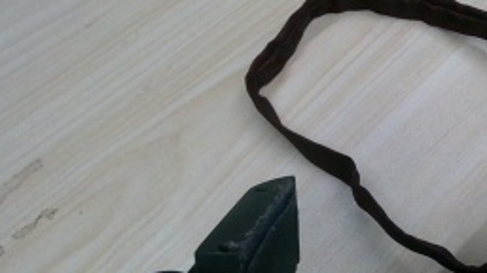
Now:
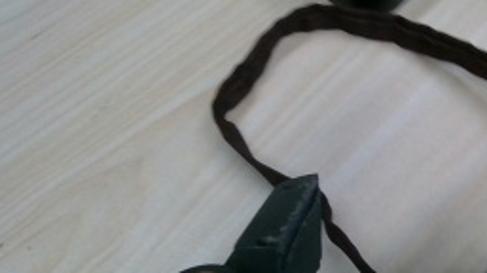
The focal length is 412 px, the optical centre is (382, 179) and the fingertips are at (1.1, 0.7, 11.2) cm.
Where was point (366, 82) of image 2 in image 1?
[394, 57]
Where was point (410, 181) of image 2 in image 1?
[436, 149]
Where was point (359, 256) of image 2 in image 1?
[387, 220]
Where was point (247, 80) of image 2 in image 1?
[279, 57]
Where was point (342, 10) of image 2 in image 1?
out of view
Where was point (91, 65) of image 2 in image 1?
[138, 49]
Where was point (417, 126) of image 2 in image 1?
[444, 98]
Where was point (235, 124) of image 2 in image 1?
[268, 98]
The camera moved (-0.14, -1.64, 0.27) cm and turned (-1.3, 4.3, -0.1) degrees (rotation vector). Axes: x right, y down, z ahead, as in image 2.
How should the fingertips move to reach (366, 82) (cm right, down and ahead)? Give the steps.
Match in image 1: (394, 57)
Lens distortion: small
Corrected for the turn = (394, 57) rotated by (1.3, -4.3, 0.1) degrees = (363, 47)
Disparity in y = 47 - 82 = -35 px
Pixels from centre = 47 - 179 = -132 px
Depth = (focal length * move down - pixels from centre * move ahead) / disparity = (412 * (-1.64) - (-132) * 0.27) / (-35) = (-675.68 - (-35.64)) / (-35) = -640.04 / (-35) = 18.3 cm
Right of the camera = (x - centre x) * depth / focal length = (366 - 382) * 18.3 / 412 = -0.7 cm
Down from the camera = (y - centre y) * depth / focal length = (82 - 179) * 18.3 / 412 = -4.3 cm
Offset = (right, down, depth) - fingertips = (-0.7, -4.3, 18.3) - (1.1, 0.7, 11.2) = (-1.8, -5.0, 7.1) cm
Between the fingers? no
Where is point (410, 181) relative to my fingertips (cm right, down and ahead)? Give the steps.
Match in image 1: (436, 149)
Lens distortion: small
Corrected for the turn = (436, 149) rotated by (1.3, -4.3, 0.1) degrees = (405, 140)
Disparity in y = 140 - 181 = -41 px
Pixels from centre = 140 - 179 = -39 px
Depth = (focal length * move down - pixels from centre * move ahead) / disparity = (412 * (-1.64) - (-39) * 0.27) / (-41) = (-675.68 - (-10.53)) / (-41) = -665.15 / (-41) = 16.2 cm
Right of the camera = (x - centre x) * depth / focal length = (410 - 382) * 16.2 / 412 = 1.1 cm
Down from the camera = (y - centre y) * depth / focal length = (181 - 179) * 16.2 / 412 = 0.1 cm
Offset = (right, down, depth) - fingertips = (1.1, 0.1, 16.2) - (1.1, 0.7, 11.2) = (0.0, -0.6, 5.0) cm
Between the fingers? no
